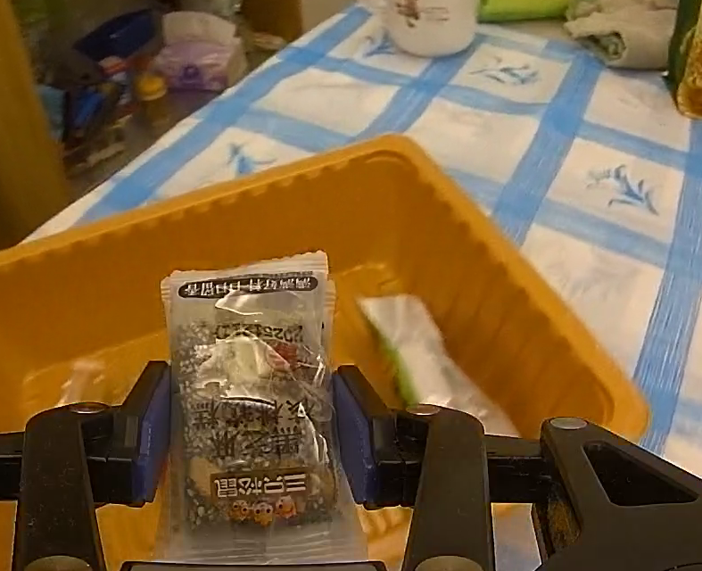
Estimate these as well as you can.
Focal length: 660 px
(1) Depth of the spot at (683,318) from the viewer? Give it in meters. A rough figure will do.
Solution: 0.35
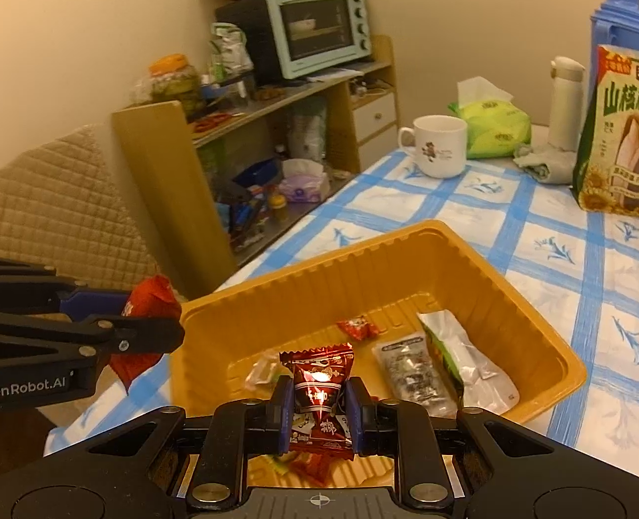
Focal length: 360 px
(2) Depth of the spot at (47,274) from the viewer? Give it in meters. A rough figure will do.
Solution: 0.17
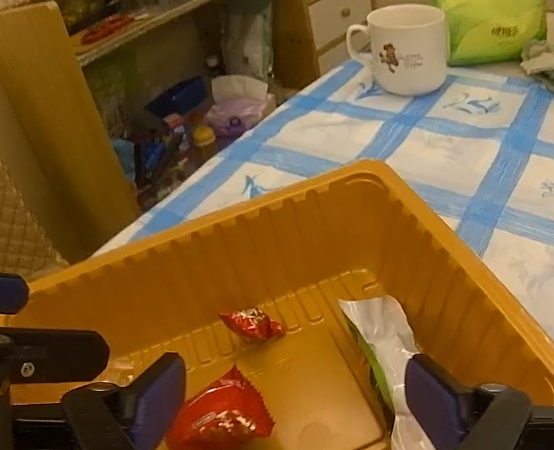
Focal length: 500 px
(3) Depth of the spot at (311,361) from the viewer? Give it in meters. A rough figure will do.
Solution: 0.29
